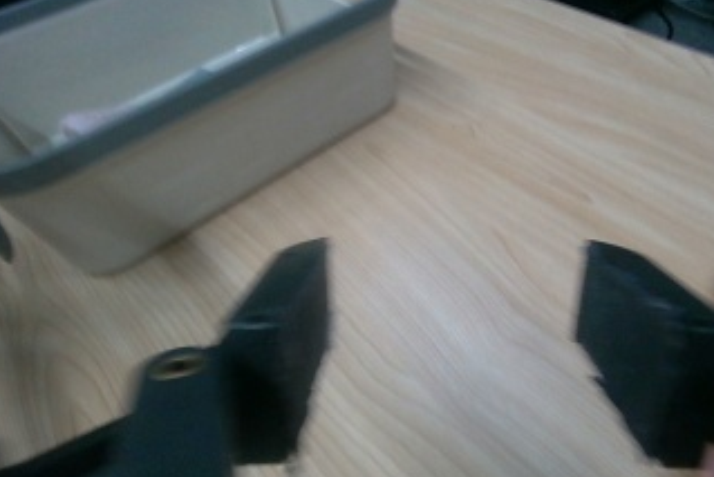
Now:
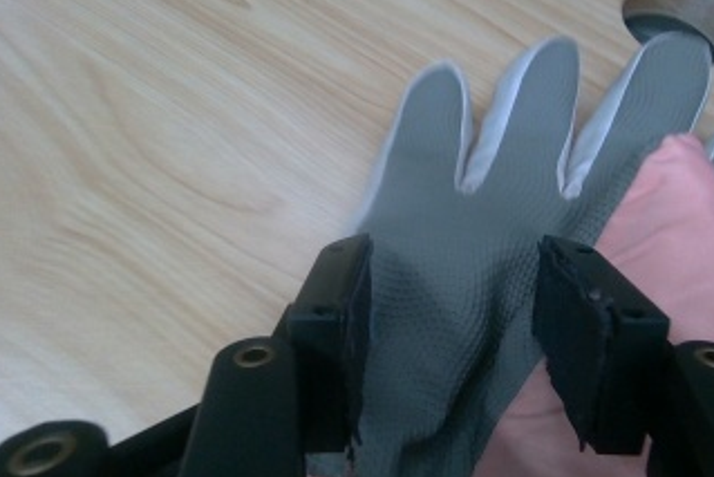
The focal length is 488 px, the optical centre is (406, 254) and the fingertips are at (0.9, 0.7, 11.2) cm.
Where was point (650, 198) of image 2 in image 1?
out of view
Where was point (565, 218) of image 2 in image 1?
out of view
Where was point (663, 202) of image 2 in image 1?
out of view
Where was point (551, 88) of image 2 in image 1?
out of view
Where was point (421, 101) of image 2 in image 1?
out of view
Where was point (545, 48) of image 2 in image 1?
out of view
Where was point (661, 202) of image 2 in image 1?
out of view
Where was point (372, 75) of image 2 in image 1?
[688, 252]
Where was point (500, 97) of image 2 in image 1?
out of view
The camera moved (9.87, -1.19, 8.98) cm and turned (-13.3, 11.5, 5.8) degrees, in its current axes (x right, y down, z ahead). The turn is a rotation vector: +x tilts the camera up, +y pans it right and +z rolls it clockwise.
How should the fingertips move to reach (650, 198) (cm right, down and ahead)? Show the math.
Same point in image 1: out of view, so can't triangulate
Estimated depth ≈ 11.9 cm
Right of the camera = (x − centre x) × depth ÷ focal length = (650 − 406) × 11.9 ÷ 488 = 6.0 cm
Down from the camera = (y − centre y) × depth ÷ focal length = (198 − 254) × 11.9 ÷ 488 = -1.4 cm
From the fingertips = (right, down, depth) − fingertips = (6.0, -1.4, 11.9) − (0.9, 0.7, 11.2) = (5.1, -2.1, 0.7) cm
Would closing now pinch that exact spot? no
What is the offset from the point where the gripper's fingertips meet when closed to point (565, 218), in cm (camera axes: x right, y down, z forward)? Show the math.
Same point in image 1: out of view, so can't triangulate
Estimated depth ≈ 11.8 cm
Right of the camera = (x − centre x) × depth ÷ focal length = (565 − 406) × 11.8 ÷ 488 = 3.8 cm
Down from the camera = (y − centre y) × depth ÷ focal length = (218 − 254) × 11.8 ÷ 488 = -0.9 cm
From the fingertips = (right, down, depth) − fingertips = (3.8, -0.9, 11.8) − (0.9, 0.7, 11.2) = (2.9, -1.6, 0.6) cm
Would closing now pinch that exact spot? maybe
